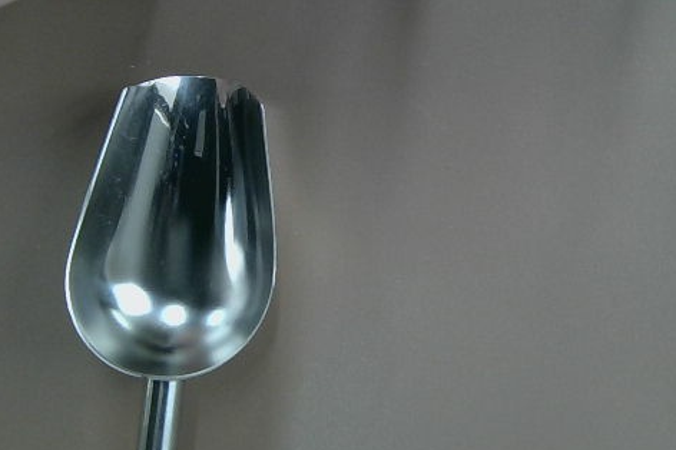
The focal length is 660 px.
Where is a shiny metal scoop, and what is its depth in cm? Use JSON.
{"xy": [172, 232], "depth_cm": 31.8}
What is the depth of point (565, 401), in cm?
34.9
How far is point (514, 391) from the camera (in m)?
0.349
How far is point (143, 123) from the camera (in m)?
0.321
